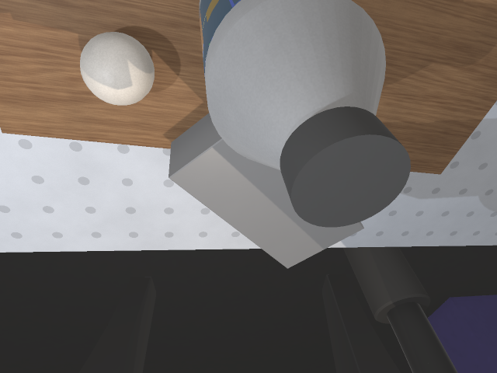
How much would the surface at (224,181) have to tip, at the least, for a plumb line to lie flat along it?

90 degrees

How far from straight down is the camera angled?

42 degrees

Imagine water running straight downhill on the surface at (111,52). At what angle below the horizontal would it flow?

48 degrees

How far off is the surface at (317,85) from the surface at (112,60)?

5 inches

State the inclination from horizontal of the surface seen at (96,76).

25 degrees

